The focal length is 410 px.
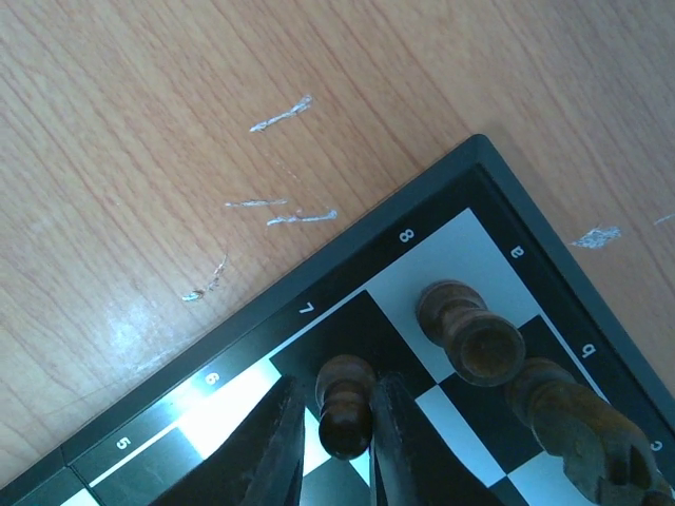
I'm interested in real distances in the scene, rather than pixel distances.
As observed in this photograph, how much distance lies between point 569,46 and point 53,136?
150 mm

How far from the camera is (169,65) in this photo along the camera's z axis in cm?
11.7

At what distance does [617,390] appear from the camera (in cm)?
10.5

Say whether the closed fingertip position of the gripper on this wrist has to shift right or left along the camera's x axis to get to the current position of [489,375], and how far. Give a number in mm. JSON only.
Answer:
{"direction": "right", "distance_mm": 27}

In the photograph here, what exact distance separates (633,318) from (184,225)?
0.443ft

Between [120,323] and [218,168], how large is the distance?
5.6 centimetres

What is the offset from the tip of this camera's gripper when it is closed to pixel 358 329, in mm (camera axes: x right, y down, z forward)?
(4, -14, 11)

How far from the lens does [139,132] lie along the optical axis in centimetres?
12.0

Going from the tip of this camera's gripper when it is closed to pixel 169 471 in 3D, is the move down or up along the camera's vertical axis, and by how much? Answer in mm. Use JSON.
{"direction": "down", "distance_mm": 26}

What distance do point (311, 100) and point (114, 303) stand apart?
0.09 meters

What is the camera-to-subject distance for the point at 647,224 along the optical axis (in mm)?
117

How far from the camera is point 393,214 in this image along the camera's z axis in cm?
10.3

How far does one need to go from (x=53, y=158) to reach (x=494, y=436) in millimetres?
147

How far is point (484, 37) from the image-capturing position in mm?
114

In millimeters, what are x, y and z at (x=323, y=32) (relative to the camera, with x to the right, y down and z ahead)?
(-4, -62, 115)

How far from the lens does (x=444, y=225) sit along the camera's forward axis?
103 millimetres

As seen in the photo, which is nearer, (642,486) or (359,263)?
(642,486)

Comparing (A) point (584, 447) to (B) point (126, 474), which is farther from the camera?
(B) point (126, 474)

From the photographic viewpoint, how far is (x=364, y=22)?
11.4 cm

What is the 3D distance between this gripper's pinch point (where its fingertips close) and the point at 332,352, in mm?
14

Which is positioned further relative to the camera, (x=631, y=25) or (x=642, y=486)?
(x=631, y=25)

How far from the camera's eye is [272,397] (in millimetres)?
75

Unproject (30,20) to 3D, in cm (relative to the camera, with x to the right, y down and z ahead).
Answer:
(-8.8, -6.6, 11.7)

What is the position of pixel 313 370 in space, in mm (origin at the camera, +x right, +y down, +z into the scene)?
(-6, 31, 108)
